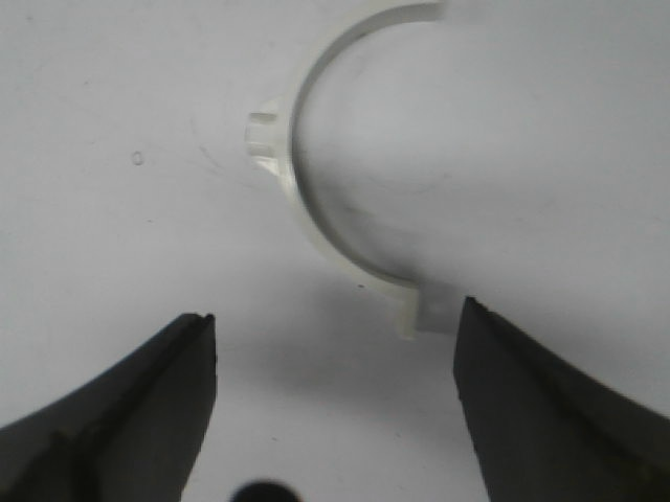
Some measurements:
the spot at pixel (x=215, y=354) z-depth	0.120 meters
Distance (the spot at pixel (x=641, y=483), the spot at pixel (x=84, y=173))	0.225 meters
sensor-to-spot at pixel (x=641, y=483) distance	0.061 meters
distance from camera to the spot at pixel (x=84, y=173)	0.224 meters
sensor-to-spot at pixel (x=619, y=307) distance	0.219 meters
